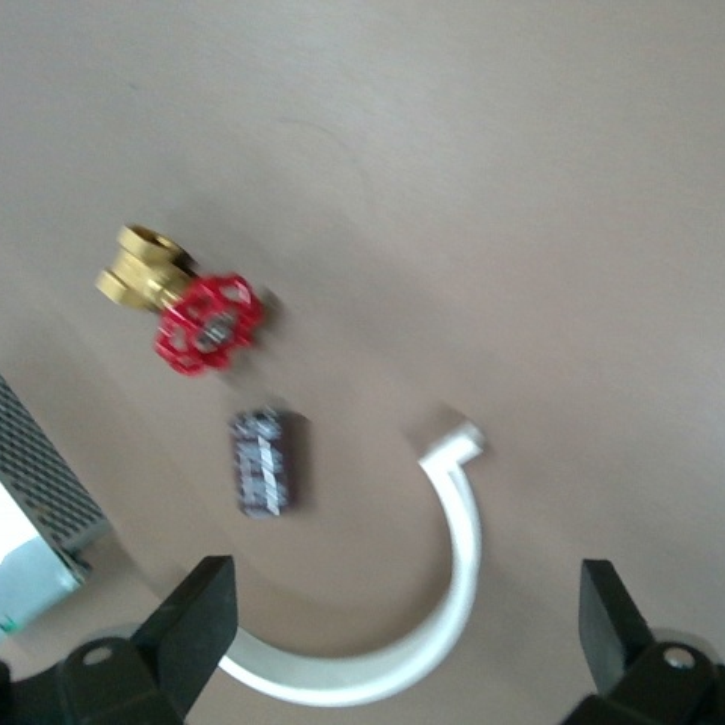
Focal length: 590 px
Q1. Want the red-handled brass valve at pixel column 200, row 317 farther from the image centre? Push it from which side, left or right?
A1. right

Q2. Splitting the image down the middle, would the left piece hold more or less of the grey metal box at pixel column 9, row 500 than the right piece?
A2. more

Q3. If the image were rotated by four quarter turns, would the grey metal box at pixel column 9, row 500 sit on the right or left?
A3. left

